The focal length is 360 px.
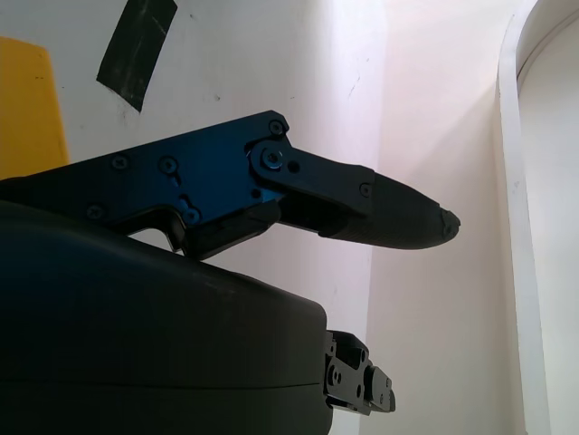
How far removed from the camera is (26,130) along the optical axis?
0.369 ft

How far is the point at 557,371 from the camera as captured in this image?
1.630ft

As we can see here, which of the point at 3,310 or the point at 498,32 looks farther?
the point at 498,32

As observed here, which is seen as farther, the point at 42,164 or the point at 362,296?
the point at 362,296

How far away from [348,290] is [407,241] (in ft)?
1.318

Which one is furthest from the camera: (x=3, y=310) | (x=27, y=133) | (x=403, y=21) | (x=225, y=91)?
(x=403, y=21)

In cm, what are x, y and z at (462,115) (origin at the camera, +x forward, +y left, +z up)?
(61.1, -28.6, 17.8)

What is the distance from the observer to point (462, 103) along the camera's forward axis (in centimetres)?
61.7

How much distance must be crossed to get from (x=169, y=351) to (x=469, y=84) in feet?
2.302

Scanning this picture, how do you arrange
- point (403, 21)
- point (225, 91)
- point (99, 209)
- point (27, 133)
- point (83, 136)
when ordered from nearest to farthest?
1. point (99, 209)
2. point (27, 133)
3. point (83, 136)
4. point (225, 91)
5. point (403, 21)

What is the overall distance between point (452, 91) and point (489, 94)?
6.1cm

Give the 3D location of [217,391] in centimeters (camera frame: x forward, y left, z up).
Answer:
(6.6, 1.5, -3.2)

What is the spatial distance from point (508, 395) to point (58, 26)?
58.0 cm

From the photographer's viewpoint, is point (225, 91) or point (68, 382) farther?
point (225, 91)

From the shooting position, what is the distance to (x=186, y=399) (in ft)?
0.203

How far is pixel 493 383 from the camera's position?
18.49 inches

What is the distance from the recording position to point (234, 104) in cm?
27.4

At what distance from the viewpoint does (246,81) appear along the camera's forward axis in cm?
28.7

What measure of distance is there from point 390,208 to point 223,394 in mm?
60

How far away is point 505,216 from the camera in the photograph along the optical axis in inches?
19.12

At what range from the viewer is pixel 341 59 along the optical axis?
47.5 cm

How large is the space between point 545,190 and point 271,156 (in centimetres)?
63.8

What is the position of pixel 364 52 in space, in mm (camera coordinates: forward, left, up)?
(567, -107, 266)
